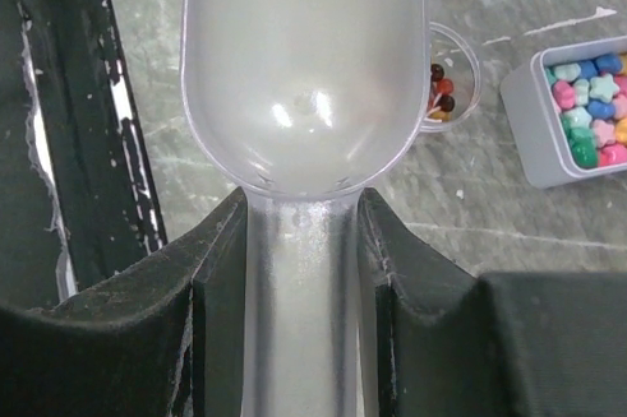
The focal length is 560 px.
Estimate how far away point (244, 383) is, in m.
0.116
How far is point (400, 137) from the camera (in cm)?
13.1
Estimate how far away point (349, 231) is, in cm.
12.3
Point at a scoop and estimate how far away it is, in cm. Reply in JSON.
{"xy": [305, 21], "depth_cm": 13.2}
